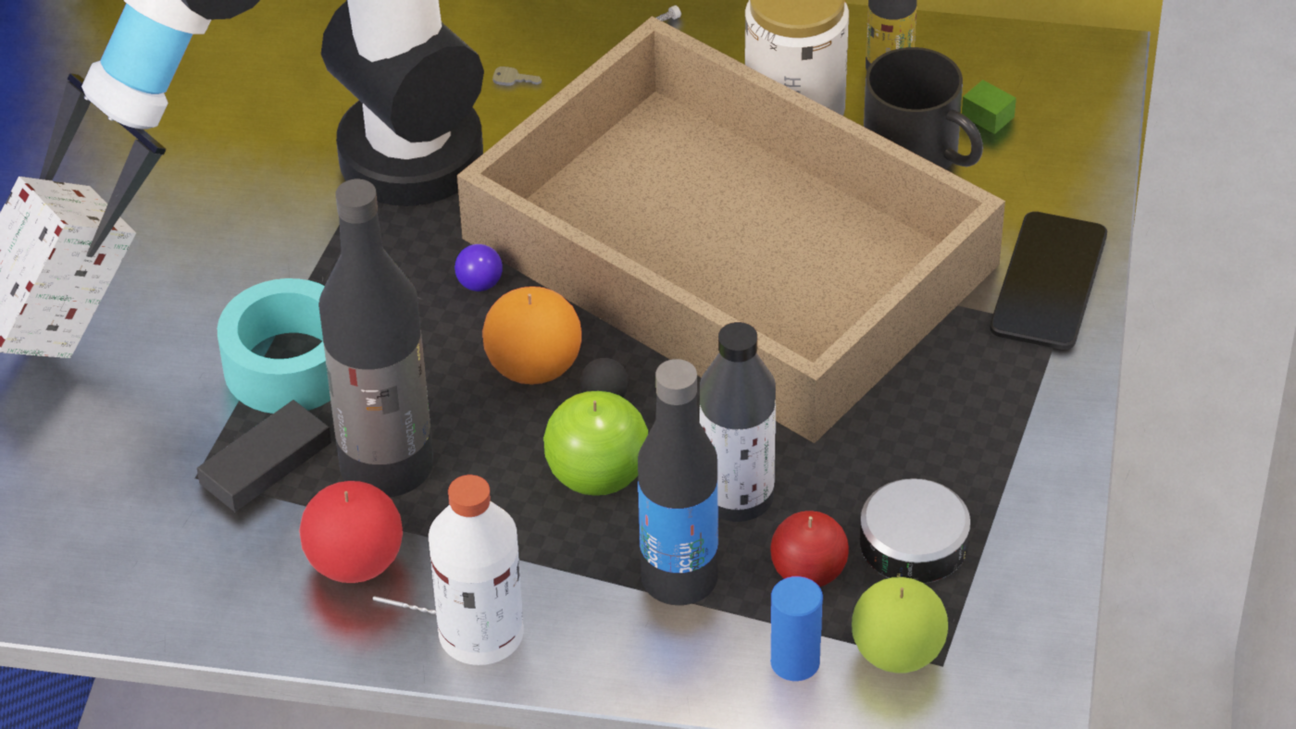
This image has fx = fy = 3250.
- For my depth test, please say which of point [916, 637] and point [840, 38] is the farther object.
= point [840, 38]
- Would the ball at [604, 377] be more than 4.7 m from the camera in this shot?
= No.
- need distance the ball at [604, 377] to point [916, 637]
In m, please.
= 0.37
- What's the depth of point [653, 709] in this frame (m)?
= 2.45
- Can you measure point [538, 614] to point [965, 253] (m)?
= 0.49
